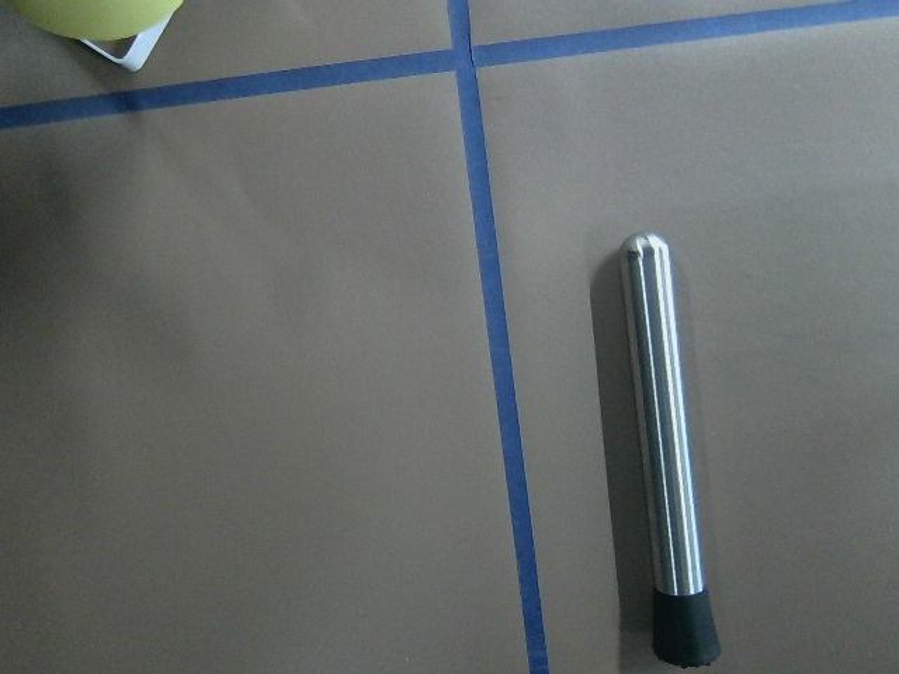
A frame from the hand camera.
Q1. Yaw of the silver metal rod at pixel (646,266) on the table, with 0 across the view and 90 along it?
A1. About 82 deg

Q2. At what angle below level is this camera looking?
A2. About 84 deg

